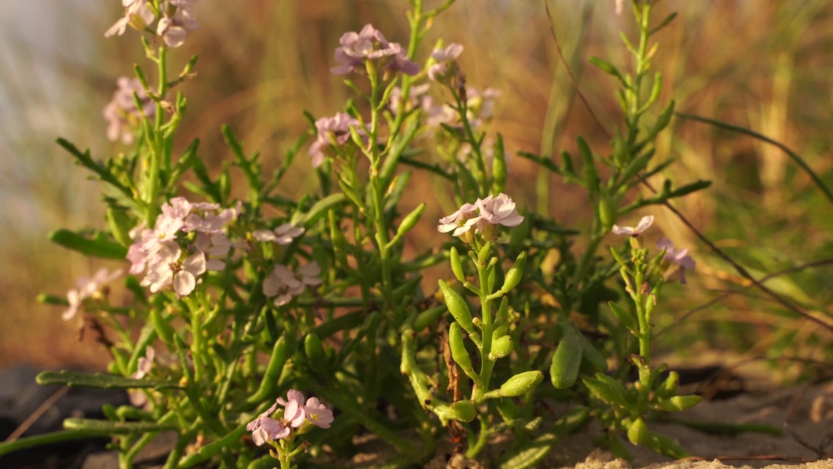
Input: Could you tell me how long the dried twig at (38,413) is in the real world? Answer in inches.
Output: 1.2 in
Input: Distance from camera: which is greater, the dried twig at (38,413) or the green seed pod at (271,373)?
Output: the dried twig
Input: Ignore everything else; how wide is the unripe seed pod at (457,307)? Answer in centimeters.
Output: 0.5 cm
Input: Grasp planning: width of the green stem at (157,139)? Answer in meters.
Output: 0.003 m
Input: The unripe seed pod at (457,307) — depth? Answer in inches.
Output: 12.6 in
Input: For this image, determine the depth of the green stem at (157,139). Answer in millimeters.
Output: 367 mm
